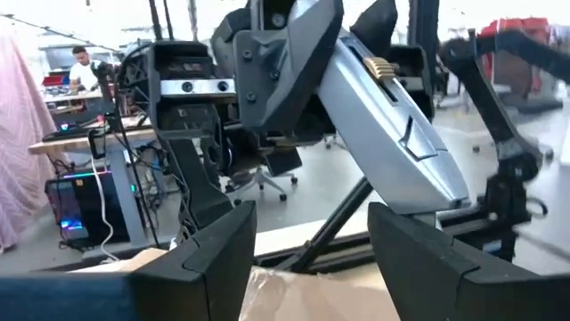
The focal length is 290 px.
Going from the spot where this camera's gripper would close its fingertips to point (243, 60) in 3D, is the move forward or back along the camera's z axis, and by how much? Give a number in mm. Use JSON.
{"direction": "forward", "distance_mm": 28}

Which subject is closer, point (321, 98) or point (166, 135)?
point (321, 98)

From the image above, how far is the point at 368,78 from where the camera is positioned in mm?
106

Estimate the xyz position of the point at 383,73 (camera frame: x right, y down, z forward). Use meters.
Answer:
(0.036, -0.033, 0.106)

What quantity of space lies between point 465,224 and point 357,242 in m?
0.236

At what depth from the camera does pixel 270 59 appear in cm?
13.6

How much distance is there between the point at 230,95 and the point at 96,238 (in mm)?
2430

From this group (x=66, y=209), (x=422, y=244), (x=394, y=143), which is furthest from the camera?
(x=66, y=209)

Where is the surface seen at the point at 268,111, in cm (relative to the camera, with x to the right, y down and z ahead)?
(-0.9, -2.4, 13.7)

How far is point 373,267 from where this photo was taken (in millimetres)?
525

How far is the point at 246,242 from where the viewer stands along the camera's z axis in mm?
85

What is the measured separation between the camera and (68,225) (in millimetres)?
2069

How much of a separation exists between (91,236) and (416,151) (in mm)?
2548

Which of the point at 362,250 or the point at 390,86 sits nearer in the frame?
the point at 390,86

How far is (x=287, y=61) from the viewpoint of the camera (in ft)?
0.415

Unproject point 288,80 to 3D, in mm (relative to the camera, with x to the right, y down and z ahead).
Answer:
(0, -36, 125)

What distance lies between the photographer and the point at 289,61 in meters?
0.123

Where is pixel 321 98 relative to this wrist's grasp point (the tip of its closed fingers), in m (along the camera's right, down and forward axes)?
(0.005, -0.046, 0.013)

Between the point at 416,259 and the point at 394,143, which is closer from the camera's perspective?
the point at 416,259

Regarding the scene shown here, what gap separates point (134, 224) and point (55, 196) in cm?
59.8

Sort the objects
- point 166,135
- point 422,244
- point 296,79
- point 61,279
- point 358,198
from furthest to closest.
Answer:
point 358,198 > point 166,135 > point 296,79 > point 422,244 > point 61,279

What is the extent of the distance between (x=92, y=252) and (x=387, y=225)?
248.4cm

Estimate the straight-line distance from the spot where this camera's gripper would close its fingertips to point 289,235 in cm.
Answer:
52.9

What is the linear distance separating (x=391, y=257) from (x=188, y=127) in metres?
0.151

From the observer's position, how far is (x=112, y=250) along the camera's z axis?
6.819 feet

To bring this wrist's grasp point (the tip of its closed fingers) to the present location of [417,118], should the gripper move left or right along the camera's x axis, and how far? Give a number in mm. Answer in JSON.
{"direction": "right", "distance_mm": 34}

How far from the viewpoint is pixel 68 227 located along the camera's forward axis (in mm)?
2073
